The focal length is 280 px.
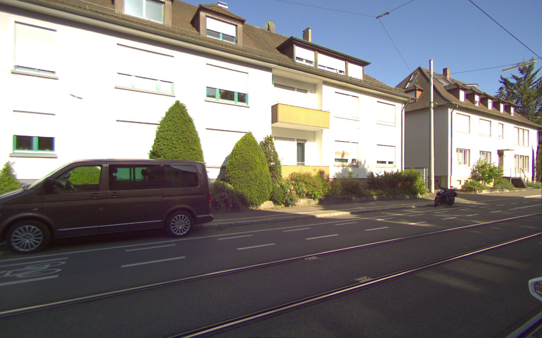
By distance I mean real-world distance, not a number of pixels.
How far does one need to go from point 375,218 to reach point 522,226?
4.07m

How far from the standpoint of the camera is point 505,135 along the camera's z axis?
103 feet

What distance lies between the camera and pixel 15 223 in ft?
18.4

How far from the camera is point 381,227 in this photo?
8061 mm

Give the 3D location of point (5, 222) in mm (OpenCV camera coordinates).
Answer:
(-5337, 977, 5538)

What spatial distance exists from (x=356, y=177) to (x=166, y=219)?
37.6 ft

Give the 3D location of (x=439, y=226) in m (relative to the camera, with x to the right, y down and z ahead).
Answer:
(4.82, 1.56, 8.08)

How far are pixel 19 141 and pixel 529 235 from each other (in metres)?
18.3

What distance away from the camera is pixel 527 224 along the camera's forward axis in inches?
330

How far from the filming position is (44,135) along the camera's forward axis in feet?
32.9

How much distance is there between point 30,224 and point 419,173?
24.3m

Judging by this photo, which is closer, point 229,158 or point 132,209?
point 132,209

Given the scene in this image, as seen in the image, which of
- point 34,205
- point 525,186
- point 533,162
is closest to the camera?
point 34,205

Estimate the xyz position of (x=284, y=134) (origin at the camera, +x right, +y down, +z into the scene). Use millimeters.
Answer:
(656, -2080, 16300)

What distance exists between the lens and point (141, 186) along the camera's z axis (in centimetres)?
668

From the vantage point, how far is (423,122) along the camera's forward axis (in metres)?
26.4

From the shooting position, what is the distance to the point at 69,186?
6.06m

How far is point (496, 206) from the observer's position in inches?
529

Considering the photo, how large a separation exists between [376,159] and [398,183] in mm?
2322

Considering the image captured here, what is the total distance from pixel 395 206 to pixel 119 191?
39.4ft

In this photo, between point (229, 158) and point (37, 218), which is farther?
point (229, 158)

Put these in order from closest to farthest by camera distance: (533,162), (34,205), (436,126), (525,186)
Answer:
(34,205) < (436,126) < (525,186) < (533,162)

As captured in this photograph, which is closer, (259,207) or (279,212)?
(279,212)
